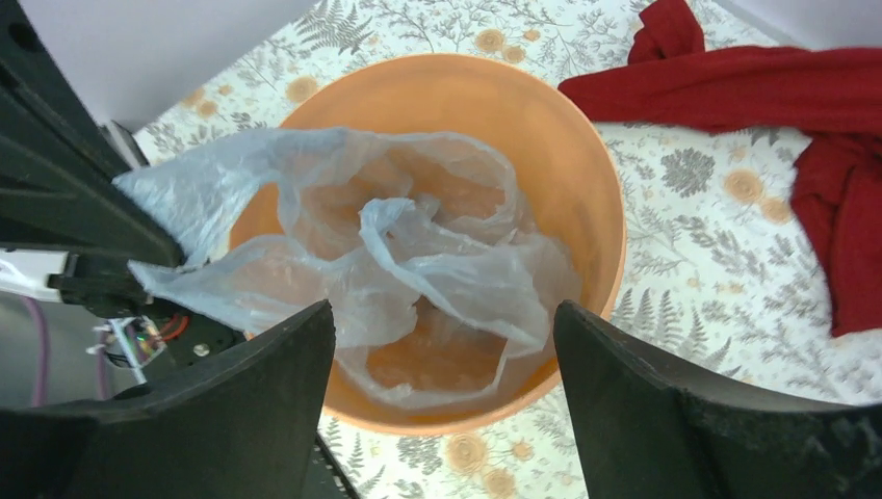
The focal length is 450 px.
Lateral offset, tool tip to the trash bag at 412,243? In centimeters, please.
1.9 centimeters left
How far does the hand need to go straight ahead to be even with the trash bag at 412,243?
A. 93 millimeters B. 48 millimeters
A
